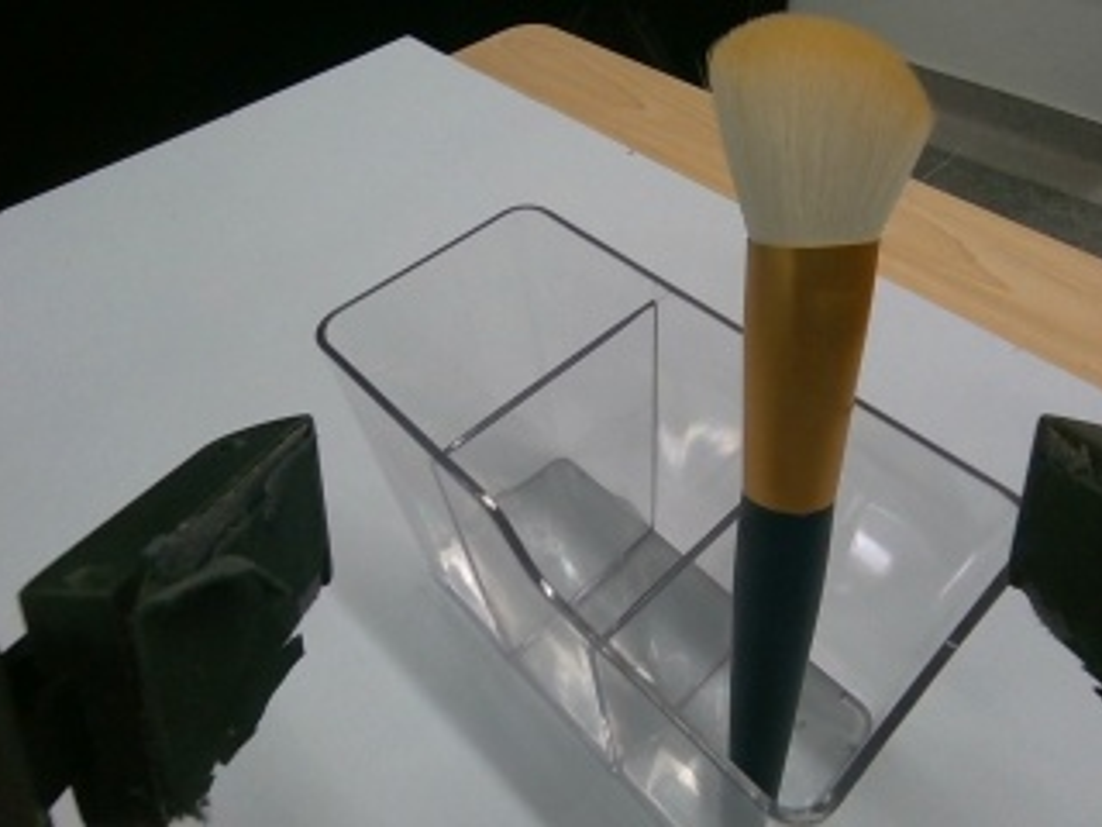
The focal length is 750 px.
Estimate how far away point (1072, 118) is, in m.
1.449
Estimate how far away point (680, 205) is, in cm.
34.6
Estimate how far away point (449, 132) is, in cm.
39.3
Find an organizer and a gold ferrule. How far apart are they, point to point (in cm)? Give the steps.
Organizer: pixel (521, 432), depth ≈ 15.3 cm
Gold ferrule: pixel (811, 284), depth ≈ 11.4 cm
Difference in the image plane ≈ 5.3 cm
Depth difference = 15.3 - 11.4 = 3.9 cm
Total distance = sqrt(difference in the image plane^2 + depth difference^2) = sqrt(5.3^2 + 3.9^2) = 6.6 cm
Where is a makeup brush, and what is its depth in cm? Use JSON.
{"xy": [824, 115], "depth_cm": 10.1}
